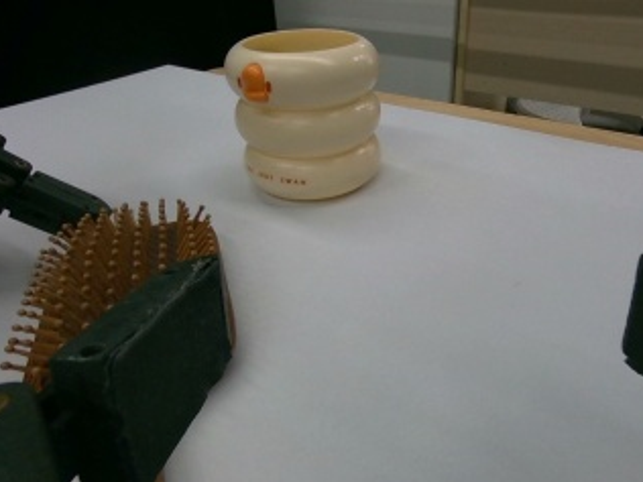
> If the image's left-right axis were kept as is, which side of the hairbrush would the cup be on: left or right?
right
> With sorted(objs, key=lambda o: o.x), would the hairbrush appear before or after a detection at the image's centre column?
before
